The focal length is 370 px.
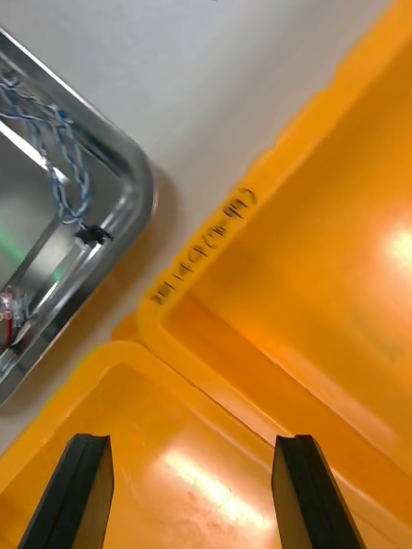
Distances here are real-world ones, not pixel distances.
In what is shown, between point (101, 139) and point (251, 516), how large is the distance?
1.068 ft

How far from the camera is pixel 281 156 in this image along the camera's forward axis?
173 millimetres

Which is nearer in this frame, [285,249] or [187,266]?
[187,266]

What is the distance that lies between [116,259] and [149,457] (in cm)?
18.1

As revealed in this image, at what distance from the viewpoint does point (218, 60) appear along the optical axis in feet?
0.732

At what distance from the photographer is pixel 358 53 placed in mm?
159

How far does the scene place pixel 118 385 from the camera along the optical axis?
0.291 m

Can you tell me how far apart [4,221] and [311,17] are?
0.243 m

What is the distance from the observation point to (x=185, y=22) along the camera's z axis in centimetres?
21.8

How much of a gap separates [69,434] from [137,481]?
0.072m

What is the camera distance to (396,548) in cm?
24.1

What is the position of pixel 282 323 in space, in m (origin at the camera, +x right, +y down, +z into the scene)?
(0.055, 0.036, 0.268)

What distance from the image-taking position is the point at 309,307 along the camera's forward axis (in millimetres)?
263

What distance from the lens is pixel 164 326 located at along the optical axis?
0.205 metres

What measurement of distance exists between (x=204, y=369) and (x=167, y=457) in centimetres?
14.4

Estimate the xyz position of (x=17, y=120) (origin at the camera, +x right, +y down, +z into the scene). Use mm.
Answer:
(-127, -104, 238)

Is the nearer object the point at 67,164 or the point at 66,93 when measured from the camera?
the point at 66,93

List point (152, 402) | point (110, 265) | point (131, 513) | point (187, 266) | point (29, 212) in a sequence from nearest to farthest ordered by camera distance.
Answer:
point (187, 266) → point (110, 265) → point (29, 212) → point (152, 402) → point (131, 513)

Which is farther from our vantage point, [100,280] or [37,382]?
[37,382]

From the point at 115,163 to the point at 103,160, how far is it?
0.010 metres

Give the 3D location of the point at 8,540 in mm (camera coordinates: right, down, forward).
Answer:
(-188, 253, 341)

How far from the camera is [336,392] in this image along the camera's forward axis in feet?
0.922

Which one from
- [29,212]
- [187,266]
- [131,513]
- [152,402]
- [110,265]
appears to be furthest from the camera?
[131,513]
